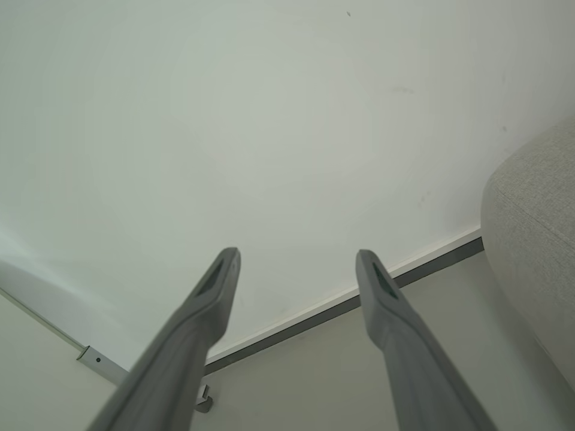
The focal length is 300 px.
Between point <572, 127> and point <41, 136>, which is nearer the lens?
point <572, 127>
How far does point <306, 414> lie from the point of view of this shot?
64 cm
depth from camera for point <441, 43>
51 cm
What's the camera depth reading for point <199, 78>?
58 cm
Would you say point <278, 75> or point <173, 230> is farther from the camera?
point <173, 230>
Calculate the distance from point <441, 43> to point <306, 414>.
81 cm
